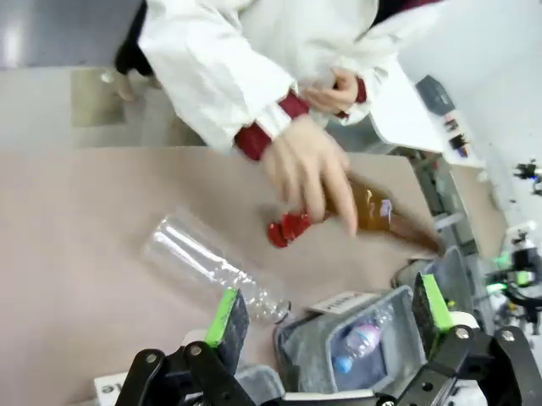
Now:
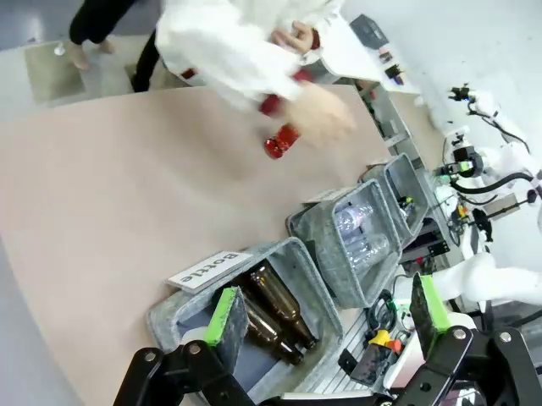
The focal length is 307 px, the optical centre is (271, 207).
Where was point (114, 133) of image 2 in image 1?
[71, 193]
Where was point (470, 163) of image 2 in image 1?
[529, 274]
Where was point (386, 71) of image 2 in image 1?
[450, 141]
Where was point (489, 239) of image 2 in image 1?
[534, 333]
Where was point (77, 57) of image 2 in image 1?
[123, 87]
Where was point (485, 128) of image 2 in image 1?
out of view
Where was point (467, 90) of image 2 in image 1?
[533, 167]
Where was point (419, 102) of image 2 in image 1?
[482, 178]
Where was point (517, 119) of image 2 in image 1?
out of view
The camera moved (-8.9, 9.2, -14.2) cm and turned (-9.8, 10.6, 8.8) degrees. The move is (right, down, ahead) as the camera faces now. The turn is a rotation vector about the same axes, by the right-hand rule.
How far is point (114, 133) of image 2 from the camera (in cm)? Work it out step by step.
In image 1: (71, 193)
Lens distortion: too large to triangulate
Depth by eye ≈ 44.1 cm
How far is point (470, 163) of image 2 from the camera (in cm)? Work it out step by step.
In image 1: (529, 274)
Lens distortion: too large to triangulate
Depth by eye ≈ 69.5 cm
